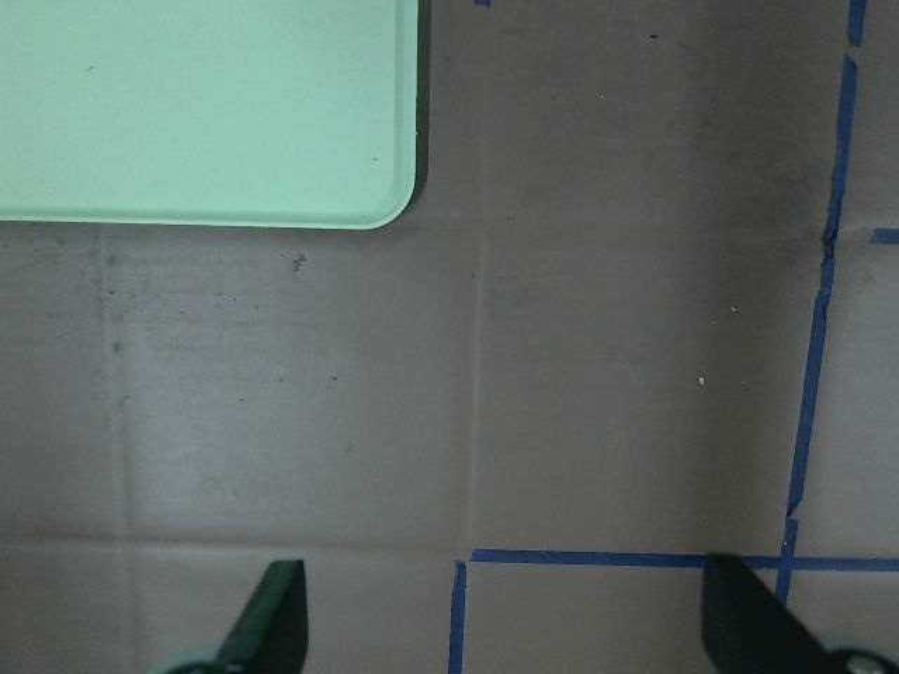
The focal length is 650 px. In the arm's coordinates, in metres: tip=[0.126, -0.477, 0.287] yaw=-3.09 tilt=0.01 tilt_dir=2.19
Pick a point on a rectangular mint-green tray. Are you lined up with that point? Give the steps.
Rectangular mint-green tray: pixel (260, 113)
Going straight down, the gripper lands at: (470, 375)
Offset right in the picture ≈ -0.130 m
Offset up in the picture ≈ 0.174 m
Picture right, in the arm's axes = (cos(yaw), sin(yaw)) = (cos(-3.09), sin(-3.09)) = (-0.999, -0.052)
Picture up, in the arm's axes = (-sin(yaw), cos(yaw)) = (0.052, -0.999)
Move = offset right × picture right + offset up × picture up = -0.130 × (-0.999, -0.052) + 0.174 × (0.052, -0.999) = (0.139, -0.167) m
New position = tip + move = (0.126, -0.477) + (0.139, -0.167) = (0.265, -0.644) m
Distance to move = √(0.139² + (-0.167)²) = 0.217 m
Lined up (within 0.02 m)? 0.217 ≥ 0.02, so no
